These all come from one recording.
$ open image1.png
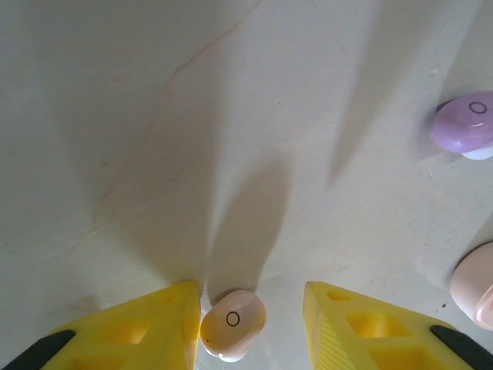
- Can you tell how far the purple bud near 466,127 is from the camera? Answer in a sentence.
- From the viewpoint of this photo, the purple bud near 466,127 is 0.079 m away.
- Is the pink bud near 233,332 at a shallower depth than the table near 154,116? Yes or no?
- no
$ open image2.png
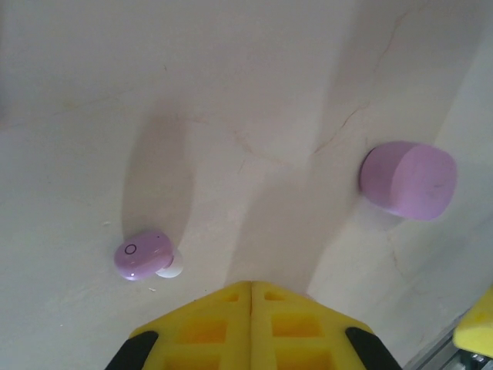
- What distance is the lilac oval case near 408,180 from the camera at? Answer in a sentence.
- In this image, the depth of the lilac oval case near 408,180 is roughly 0.151 m.
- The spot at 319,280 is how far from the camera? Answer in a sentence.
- The spot at 319,280 has a depth from the camera of 0.176 m.
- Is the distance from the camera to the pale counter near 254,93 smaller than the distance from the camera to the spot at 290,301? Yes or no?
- no
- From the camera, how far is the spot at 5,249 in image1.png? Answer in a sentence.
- The distance from the camera to the spot at 5,249 in image1.png comes out to 0.067 m.
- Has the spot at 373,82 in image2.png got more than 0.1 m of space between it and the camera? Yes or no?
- yes
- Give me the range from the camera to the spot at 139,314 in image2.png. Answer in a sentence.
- The spot at 139,314 in image2.png lies at roughly 0.128 m from the camera.
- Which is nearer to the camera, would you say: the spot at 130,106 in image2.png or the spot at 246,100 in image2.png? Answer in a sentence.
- Of the spot at 130,106 in image2.png and the spot at 246,100 in image2.png, the one in front from the camera's view is the spot at 130,106 in image2.png.
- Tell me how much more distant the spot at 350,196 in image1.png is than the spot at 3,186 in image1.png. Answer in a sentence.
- How much farther the spot at 350,196 in image1.png is than the spot at 3,186 in image1.png from the camera: 0.034 m.
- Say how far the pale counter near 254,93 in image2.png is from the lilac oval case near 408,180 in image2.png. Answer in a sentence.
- The vector from the pale counter near 254,93 in image2.png to the lilac oval case near 408,180 in image2.png has a length of 0.089 m.
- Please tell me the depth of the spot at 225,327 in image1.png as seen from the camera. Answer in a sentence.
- The spot at 225,327 in image1.png is at a depth of 0.089 m.
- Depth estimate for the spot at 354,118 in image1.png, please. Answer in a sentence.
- Looking through the camera, the spot at 354,118 in image1.png is about 0.081 m away.
